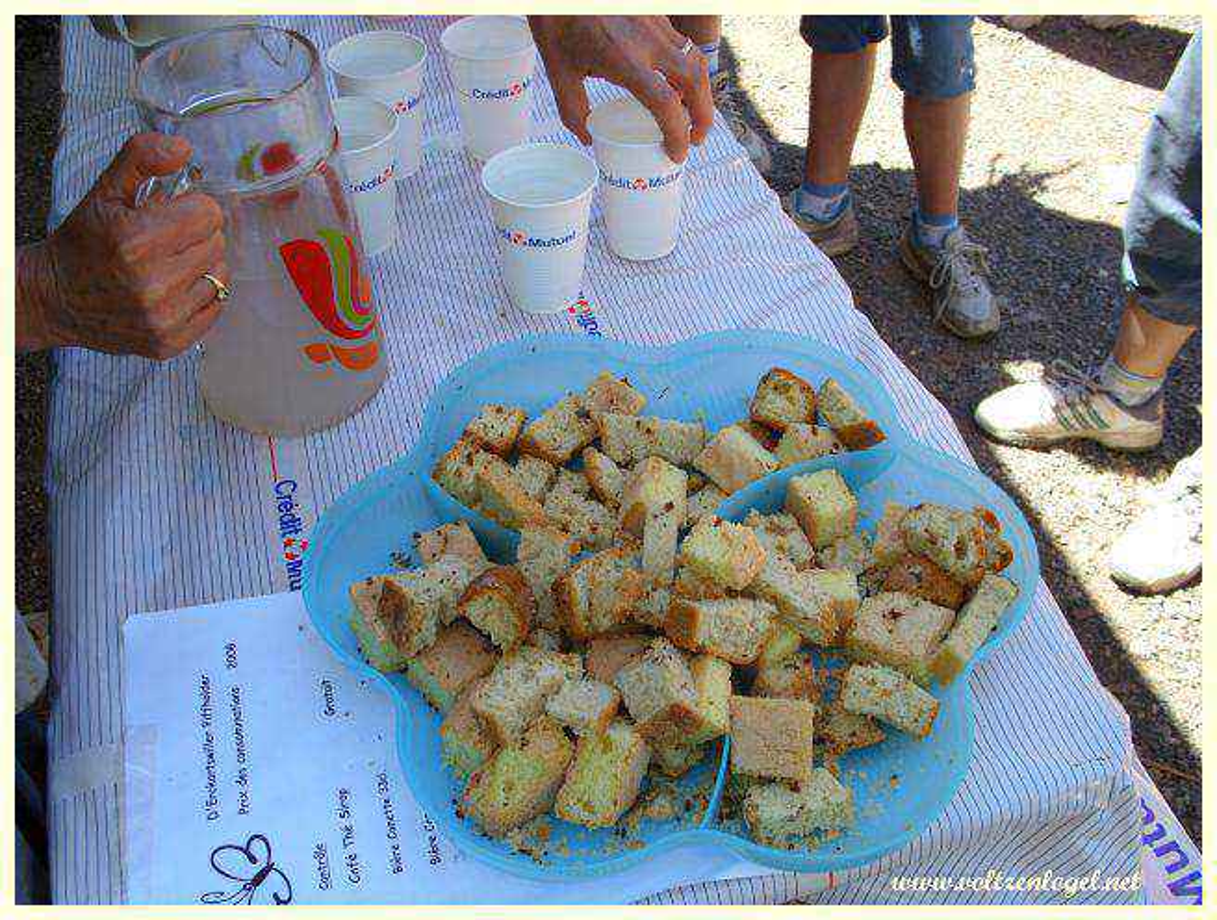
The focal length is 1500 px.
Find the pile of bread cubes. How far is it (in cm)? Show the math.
Location: (674, 607)
Edge pixels: (351, 624), (1013, 590)
Span in the image = sqrt((1013 - 351)**2 + (624 - 590)**2) = 663 px
Actual span ~ 31.1 cm
Distance = focal length * actual span / span in the image = 1500 * 31.1 / 663 = 70.4 cm
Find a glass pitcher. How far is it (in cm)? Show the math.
Location: (269, 227)
Edge pixels: (225, 30), (318, 427)
Span in the image = sqrt((318 - 225)**2 + (427 - 30)**2) = 408 px
Actual span ~ 20.6 cm
Distance = focal length * actual span / span in the image = 1500 * 20.6 / 408 = 75.7 cm
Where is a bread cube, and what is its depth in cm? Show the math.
Location: (518, 779)
Edge pixels: (477, 824), (564, 733)
Span in the image = sqrt((564 - 477)**2 + (824 - 733)**2) = 126 px
Actual span ~ 5.6 cm
Distance = focal length * actual span / span in the image = 1500 * 5.6 / 126 = 66.7 cm
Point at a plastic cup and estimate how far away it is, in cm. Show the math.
Location: (540, 221)
Edge pixels: (538, 143), (544, 312)
Span in the image = sqrt((544 - 538)**2 + (312 - 143)**2) = 169 px
Actual span ~ 9.9 cm
Distance = focal length * actual span / span in the image = 1500 * 9.9 / 169 = 87.9 cm
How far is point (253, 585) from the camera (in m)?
0.772
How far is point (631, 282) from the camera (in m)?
0.938
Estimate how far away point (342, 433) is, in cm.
84.4
